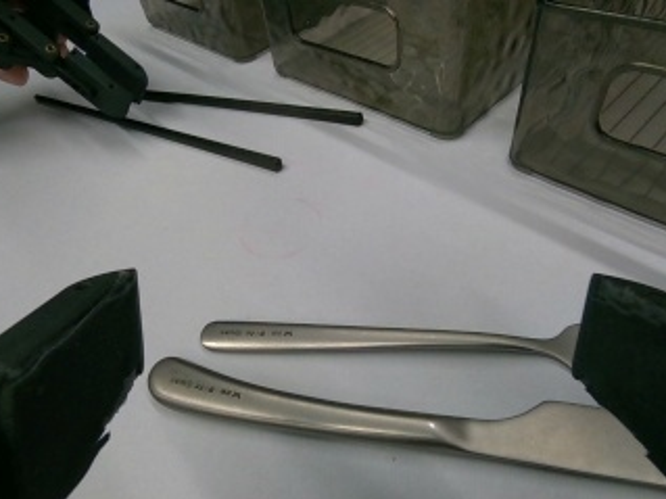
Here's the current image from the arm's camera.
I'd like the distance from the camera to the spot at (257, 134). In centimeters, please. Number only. 27
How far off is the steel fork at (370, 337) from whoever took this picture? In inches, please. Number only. 7
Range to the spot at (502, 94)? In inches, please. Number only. 10
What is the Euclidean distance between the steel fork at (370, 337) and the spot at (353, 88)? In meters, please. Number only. 0.16
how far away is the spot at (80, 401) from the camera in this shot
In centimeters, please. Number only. 6
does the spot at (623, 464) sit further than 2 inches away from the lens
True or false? true
